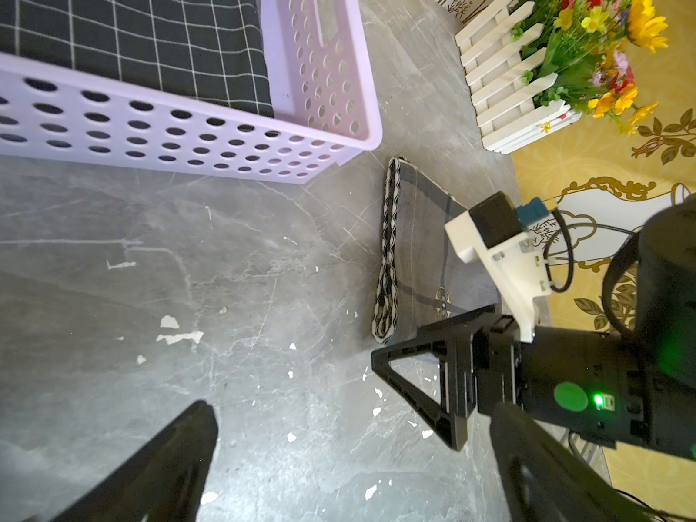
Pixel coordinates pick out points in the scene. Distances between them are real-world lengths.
Question: Kindly provide the distance between point (x=248, y=37) and point (x=520, y=296).
Answer: A string stretched from point (x=248, y=37) to point (x=520, y=296) would measure 0.239 meters.

Question: Kindly provide the distance between point (x=249, y=341) and point (x=514, y=495).
Answer: A string stretched from point (x=249, y=341) to point (x=514, y=495) would measure 0.162 meters.

Question: Kindly provide the distance between point (x=387, y=261) and point (x=403, y=462).
Answer: A string stretched from point (x=387, y=261) to point (x=403, y=462) would measure 0.169 meters.

Question: Could you check which is nearer to the camera, point (x=549, y=346) or point (x=514, y=495)?
Answer: Between point (x=549, y=346) and point (x=514, y=495), the one more in the foreground is point (x=514, y=495).

Question: depth from camera for point (x=249, y=341)
Answer: The distance between the lens and point (x=249, y=341) is 0.199 meters.

Question: So how far away from us is point (x=387, y=261) in this picture?
Answer: The distance between the lens and point (x=387, y=261) is 0.290 meters.

